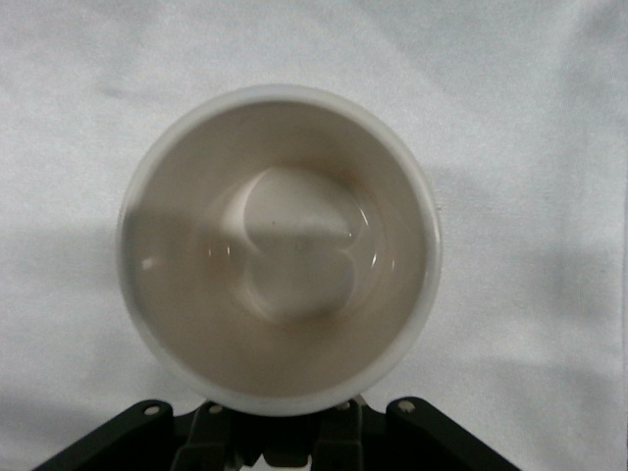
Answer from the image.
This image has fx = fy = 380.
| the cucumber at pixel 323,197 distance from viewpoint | not in view |
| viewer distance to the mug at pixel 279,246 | 17.5 cm |
